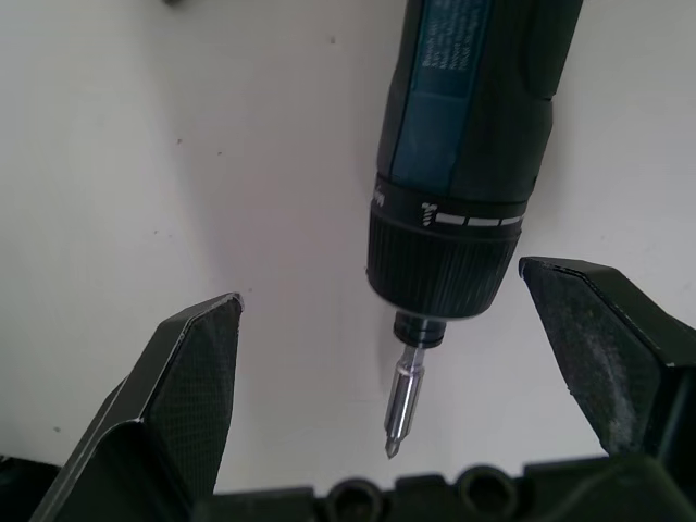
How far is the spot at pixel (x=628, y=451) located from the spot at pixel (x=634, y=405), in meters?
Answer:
Approximately 0.008 m.
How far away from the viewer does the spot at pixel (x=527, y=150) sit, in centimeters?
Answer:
9.7 cm or so.
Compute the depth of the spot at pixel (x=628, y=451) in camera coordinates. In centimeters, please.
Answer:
I'd estimate 6.7 cm.
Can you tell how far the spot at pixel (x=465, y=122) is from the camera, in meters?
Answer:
The spot at pixel (x=465, y=122) sits about 0.094 m away.
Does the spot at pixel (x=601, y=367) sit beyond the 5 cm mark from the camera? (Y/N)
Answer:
Y
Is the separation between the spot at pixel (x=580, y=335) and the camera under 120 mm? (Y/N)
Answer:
Y
